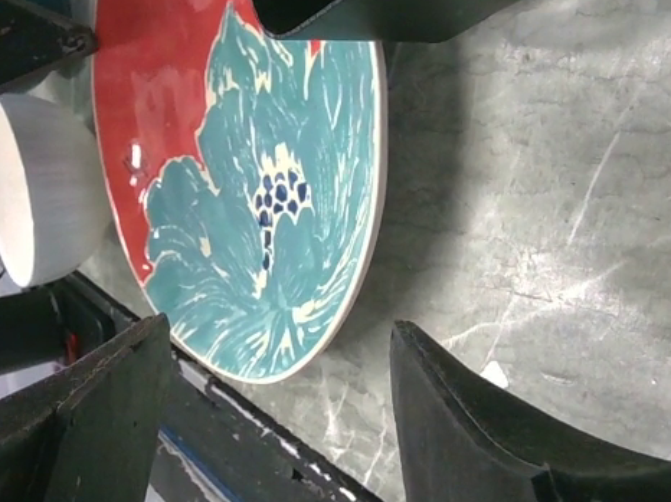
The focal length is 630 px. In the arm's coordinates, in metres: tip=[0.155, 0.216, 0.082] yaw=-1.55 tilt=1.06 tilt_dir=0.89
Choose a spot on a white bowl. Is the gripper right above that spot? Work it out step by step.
White bowl: pixel (42, 174)
Going straight down, the gripper lands at: (474, 277)
Gap right in the picture ≈ -0.239 m
Gap up in the picture ≈ 0.009 m
Picture right, in the arm's axes = (cos(yaw), sin(yaw)) = (cos(-1.55), sin(-1.55)) = (0.021, -1.000)
Picture up, in the arm's axes = (-sin(yaw), cos(yaw)) = (1.000, 0.021)
Move = gap right × picture right + gap up × picture up = -0.239 × (0.021, -1.000) + 0.009 × (1.000, 0.021) = (0.004, 0.239) m
Target = tip + move = (0.155, 0.216) + (0.004, 0.239) = (0.159, 0.455) m
Length of the move = √(0.004² + 0.239²) = 0.239 m
Lined up (within 0.02 m)? 0.239 ≥ 0.02, so no
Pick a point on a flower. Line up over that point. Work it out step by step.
Flower: pixel (262, 217)
Going straight down, the gripper lands at: (474, 277)
Gap right in the picture ≈ -0.096 m
Gap up in the picture ≈ 0.003 m
Picture right, in the arm's axes = (cos(yaw), sin(yaw)) = (cos(-1.55), sin(-1.55)) = (0.021, -1.000)
Picture up, in the arm's axes = (-sin(yaw), cos(yaw)) = (1.000, 0.021)
Move = gap right × picture right + gap up × picture up = -0.096 × (0.021, -1.000) + 0.003 × (1.000, 0.021) = (0.001, 0.096) m
Target = tip + move = (0.155, 0.216) + (0.001, 0.096) = (0.156, 0.312) m
Length of the move = √(0.001² + 0.096²) = 0.096 m
Already lined up (within 0.02 m)? 0.096 ≥ 0.02, so no
